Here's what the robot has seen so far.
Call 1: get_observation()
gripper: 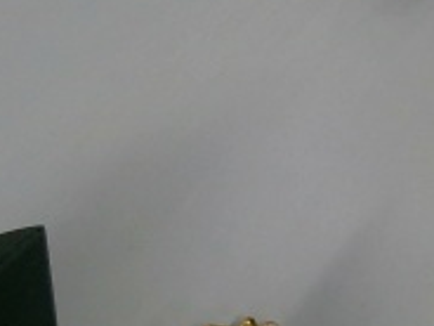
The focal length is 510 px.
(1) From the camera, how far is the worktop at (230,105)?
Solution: Looks like 8.3 inches.
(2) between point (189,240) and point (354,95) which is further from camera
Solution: Farther: point (354,95)
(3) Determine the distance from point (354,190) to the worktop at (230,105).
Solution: My estimate is 2.4 inches.
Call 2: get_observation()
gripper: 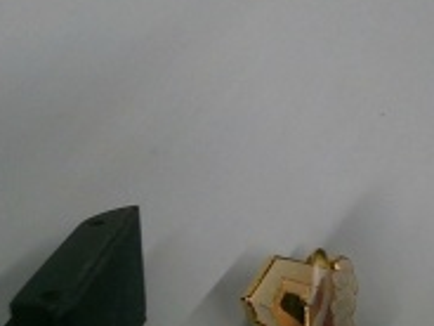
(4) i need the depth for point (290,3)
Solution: It's roughly 6.5 inches from the lens.
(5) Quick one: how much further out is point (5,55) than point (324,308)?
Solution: Looks like 1.0 inches.
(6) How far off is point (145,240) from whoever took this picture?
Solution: It's roughly 4.8 inches from the lens.
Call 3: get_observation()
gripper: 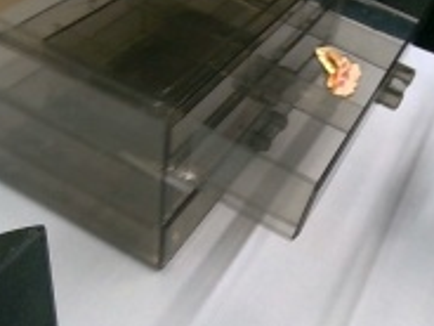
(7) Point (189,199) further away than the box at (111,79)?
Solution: Yes.
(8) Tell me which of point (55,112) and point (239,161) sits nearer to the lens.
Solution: That would be point (239,161).
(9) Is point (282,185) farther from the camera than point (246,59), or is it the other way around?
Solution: Point (246,59) is deeper.
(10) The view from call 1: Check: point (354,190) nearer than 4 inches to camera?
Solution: No.
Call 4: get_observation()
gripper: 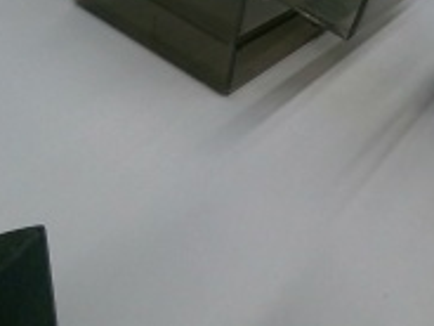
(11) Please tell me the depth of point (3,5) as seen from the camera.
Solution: 13.9 inches, roughly.
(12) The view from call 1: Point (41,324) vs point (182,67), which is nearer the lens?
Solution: Pretty sure it's point (41,324).
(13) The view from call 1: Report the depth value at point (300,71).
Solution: Close to 8.8 inches.
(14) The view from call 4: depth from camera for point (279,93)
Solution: The depth is 13.2 inches.
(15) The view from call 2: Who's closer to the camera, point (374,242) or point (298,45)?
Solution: Point (374,242) is in front.
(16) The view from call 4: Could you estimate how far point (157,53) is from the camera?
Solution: Depth: 13.4 inches.
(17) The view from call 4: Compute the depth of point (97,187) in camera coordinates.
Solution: 10.2 inches, roughly.
